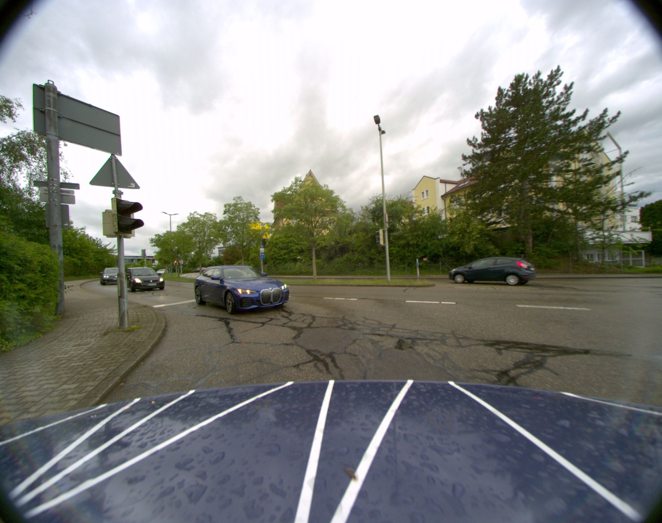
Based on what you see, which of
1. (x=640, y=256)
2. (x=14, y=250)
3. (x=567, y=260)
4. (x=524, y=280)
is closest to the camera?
(x=14, y=250)

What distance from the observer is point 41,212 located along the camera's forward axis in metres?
7.47

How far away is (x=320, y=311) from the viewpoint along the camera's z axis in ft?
24.3

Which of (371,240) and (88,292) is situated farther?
(371,240)

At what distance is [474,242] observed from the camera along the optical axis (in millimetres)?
19828

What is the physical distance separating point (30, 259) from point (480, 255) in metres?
25.4

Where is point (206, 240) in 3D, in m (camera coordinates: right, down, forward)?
(-12.61, -2.39, 23.27)

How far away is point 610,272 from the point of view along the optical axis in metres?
15.5

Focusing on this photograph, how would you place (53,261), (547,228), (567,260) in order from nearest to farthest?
(53,261) → (567,260) → (547,228)

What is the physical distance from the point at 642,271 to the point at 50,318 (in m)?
29.5

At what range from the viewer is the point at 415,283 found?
1156 centimetres

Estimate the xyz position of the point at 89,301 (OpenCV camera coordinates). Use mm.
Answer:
(-11424, 1739, 10925)

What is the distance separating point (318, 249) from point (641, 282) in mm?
24892

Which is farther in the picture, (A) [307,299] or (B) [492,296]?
(A) [307,299]

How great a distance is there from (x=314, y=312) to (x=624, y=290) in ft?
36.6

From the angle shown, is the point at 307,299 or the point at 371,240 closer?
the point at 307,299

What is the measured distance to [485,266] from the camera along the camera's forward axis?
12161 mm

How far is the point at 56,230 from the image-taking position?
7029mm

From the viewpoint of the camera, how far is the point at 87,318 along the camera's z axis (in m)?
7.07

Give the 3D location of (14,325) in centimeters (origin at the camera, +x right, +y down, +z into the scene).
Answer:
(-582, 113, 426)

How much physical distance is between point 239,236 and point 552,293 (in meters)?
18.3

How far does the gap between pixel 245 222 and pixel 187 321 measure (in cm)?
1451

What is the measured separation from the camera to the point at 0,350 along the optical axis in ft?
13.1
